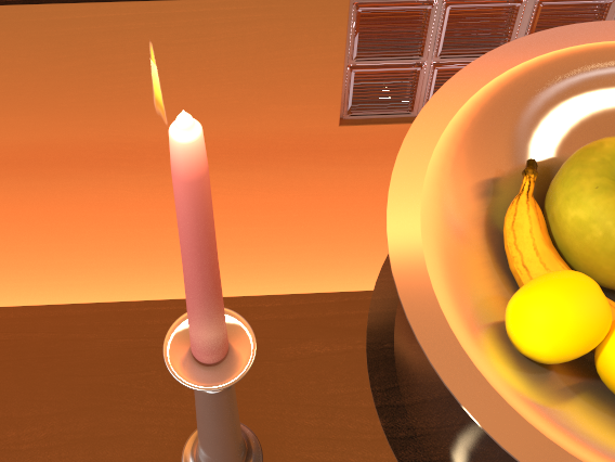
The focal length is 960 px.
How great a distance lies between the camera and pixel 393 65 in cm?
69

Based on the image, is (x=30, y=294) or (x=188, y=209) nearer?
(x=188, y=209)

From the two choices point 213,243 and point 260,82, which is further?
point 260,82

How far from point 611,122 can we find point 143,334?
316 mm

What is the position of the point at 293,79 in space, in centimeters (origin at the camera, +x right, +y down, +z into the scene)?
(-1, -11, 68)

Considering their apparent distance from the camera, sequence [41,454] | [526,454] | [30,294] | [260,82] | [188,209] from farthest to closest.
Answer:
[260,82] > [30,294] > [41,454] > [526,454] > [188,209]

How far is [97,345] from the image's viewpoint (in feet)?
1.84

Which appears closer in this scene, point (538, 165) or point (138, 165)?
point (538, 165)

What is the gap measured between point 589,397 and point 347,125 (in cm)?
25

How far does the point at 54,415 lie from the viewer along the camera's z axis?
54cm

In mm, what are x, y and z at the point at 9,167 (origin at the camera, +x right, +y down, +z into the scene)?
(-197, -42, 630)

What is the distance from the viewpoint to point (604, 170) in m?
0.53

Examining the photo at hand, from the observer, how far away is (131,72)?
2.23ft

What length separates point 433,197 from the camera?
54cm

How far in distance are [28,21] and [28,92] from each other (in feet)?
0.24

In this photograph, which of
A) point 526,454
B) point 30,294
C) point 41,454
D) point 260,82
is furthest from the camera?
point 260,82

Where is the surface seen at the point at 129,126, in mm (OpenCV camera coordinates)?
(-122, -72, 652)

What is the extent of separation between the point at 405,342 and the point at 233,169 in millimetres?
163

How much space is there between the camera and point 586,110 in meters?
0.60

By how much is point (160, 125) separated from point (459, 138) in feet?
0.69

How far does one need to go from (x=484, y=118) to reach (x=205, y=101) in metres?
0.20

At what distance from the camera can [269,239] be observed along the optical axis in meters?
0.60

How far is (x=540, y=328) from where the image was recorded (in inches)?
18.8
